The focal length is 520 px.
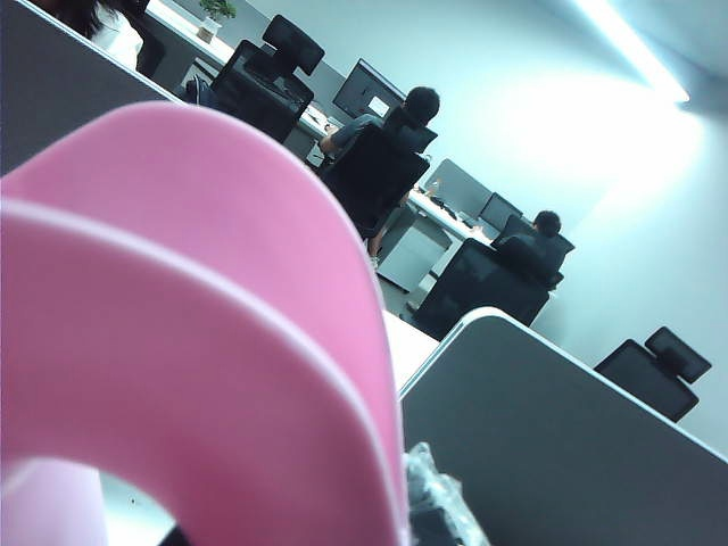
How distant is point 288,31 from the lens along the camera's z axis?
257.3 centimetres

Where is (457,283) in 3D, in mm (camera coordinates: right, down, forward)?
(342, 49, 2022)

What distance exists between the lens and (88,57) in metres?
0.414

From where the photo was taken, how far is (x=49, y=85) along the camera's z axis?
419 mm

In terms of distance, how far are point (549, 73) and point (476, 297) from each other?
2.493m

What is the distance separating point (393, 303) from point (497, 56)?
6.418ft

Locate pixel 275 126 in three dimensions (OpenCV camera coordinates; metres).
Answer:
(-0.518, -0.790, 2.830)

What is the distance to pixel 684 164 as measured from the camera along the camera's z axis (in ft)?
11.551

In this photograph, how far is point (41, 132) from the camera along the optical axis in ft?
1.426

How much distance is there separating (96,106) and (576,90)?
4018mm

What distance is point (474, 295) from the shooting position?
6.706ft

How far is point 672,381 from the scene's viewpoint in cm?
239.2

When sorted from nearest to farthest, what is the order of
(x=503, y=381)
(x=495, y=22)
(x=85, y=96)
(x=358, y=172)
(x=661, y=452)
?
(x=85, y=96) < (x=503, y=381) < (x=661, y=452) < (x=358, y=172) < (x=495, y=22)

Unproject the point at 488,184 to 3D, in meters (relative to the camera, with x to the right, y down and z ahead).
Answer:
(0.919, -0.675, 4.034)

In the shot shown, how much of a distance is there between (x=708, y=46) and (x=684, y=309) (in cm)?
172.0

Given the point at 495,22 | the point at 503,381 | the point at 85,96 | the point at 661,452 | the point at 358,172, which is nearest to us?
the point at 85,96

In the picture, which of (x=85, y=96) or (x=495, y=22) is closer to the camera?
(x=85, y=96)

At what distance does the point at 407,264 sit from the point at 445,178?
728 millimetres

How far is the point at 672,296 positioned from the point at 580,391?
297.9cm

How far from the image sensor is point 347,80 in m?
3.506

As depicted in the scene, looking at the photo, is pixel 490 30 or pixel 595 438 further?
pixel 490 30

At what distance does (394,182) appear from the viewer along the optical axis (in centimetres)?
304.7

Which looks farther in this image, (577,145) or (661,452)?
(577,145)
